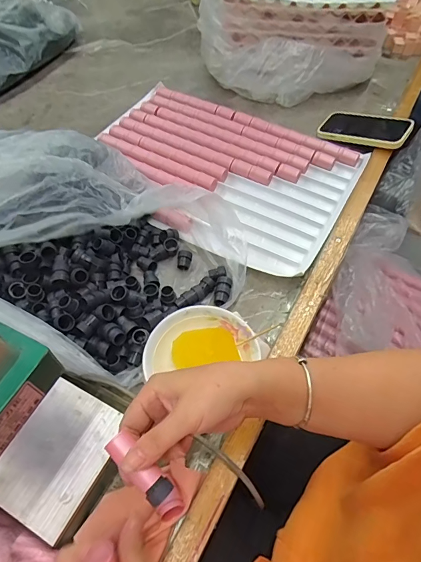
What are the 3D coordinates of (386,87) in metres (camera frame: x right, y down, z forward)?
(0.376, -0.413, 0.822)

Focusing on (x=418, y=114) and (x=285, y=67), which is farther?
(x=418, y=114)

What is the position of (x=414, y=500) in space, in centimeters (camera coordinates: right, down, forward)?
(15.1, 16.3, 28.0)

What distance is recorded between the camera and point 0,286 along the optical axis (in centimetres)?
48.9

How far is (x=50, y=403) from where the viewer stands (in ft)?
1.280

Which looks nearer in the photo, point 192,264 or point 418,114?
point 192,264

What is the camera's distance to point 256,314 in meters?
0.506

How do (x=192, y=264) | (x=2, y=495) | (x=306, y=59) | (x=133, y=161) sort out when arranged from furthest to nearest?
1. (x=306, y=59)
2. (x=133, y=161)
3. (x=192, y=264)
4. (x=2, y=495)

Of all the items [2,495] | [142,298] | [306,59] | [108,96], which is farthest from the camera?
[108,96]

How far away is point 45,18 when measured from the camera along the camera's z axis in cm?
88.8

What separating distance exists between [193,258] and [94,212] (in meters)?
0.158

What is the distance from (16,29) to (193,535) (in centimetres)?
101.4

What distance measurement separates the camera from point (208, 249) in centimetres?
55.4

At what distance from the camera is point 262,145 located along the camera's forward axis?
666 millimetres

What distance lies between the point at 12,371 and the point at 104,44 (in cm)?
91.9

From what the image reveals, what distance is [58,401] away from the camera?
1.282 feet

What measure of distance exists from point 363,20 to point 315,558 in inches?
33.47

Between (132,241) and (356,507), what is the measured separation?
0.411 metres

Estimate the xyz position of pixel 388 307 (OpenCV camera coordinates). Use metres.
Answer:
(0.346, 0.051, 0.742)

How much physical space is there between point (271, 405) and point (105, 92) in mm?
754

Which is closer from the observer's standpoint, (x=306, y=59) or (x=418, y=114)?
(x=306, y=59)

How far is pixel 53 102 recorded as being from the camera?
31.04 inches

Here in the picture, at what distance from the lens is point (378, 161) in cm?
64.9
